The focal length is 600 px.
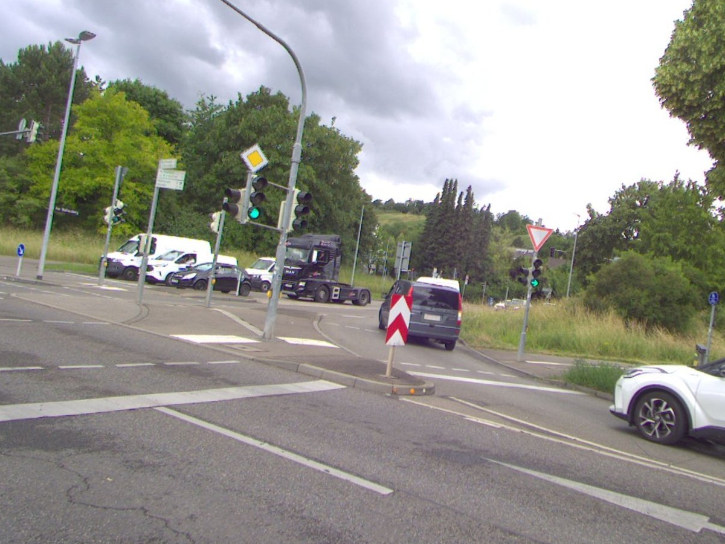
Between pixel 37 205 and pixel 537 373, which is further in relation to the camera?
pixel 37 205

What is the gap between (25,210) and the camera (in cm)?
4737

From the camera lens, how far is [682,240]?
103 feet

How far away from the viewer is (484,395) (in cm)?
967

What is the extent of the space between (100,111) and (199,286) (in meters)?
29.4

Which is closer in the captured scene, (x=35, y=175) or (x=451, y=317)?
(x=451, y=317)

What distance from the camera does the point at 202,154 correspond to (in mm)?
65835

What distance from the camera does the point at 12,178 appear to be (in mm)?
47886

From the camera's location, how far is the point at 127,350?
9.49 metres

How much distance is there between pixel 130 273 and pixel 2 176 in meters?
20.5

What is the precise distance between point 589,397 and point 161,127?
202ft

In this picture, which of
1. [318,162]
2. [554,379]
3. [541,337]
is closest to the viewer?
[554,379]

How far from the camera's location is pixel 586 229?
43.0 metres

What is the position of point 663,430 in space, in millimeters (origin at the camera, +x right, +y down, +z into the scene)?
(3981, 2017, 7422)

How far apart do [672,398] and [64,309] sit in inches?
485

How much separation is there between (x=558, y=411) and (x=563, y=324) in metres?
15.4

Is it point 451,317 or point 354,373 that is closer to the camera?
point 354,373

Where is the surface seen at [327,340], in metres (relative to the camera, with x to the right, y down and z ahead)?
(-0.80, 1.57, 14.32)

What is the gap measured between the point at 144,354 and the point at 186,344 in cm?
160

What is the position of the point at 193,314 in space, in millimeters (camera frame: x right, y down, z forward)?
(-4375, 1087, 16383)

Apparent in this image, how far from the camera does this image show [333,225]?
6376 centimetres

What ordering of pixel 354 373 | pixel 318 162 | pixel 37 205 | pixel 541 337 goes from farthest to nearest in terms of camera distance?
pixel 318 162, pixel 37 205, pixel 541 337, pixel 354 373

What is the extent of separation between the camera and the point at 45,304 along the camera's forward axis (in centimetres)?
1442
